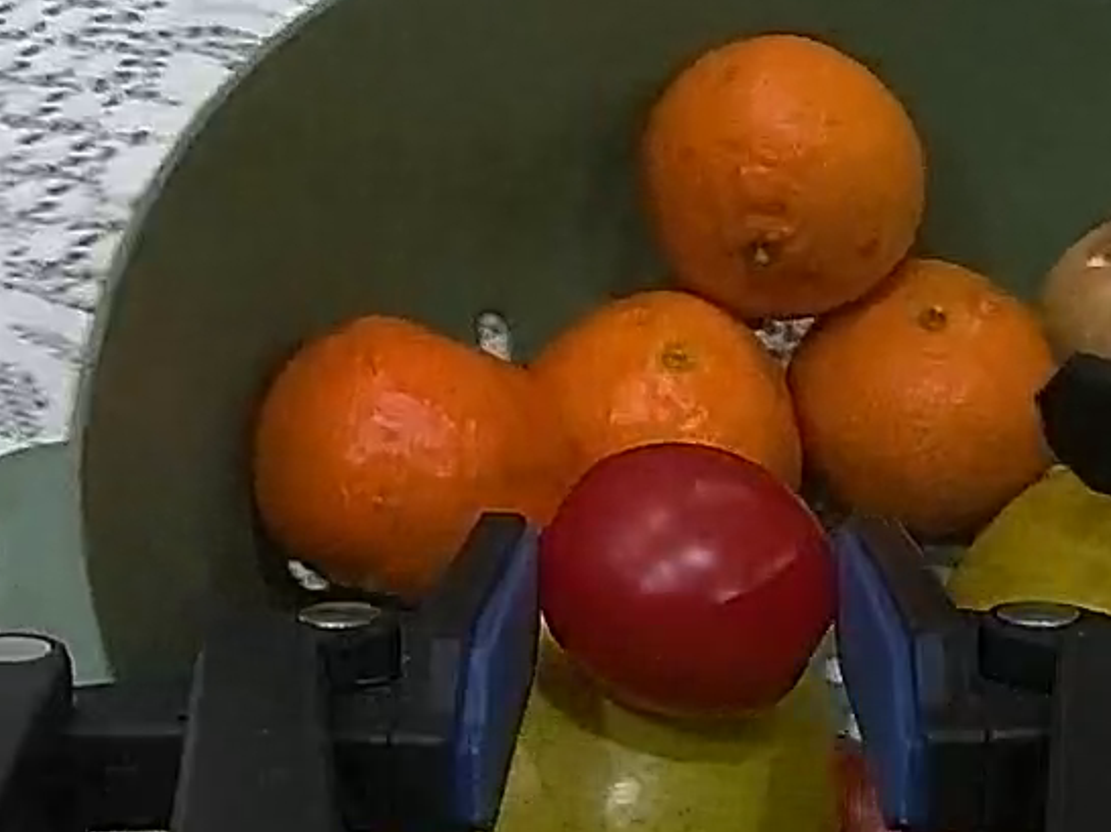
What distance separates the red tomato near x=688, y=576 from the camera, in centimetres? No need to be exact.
14 cm.

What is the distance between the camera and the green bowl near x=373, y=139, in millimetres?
212 mm.

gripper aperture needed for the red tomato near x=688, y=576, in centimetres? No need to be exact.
3 cm.

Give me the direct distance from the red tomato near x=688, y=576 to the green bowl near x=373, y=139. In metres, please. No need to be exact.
0.09 m.

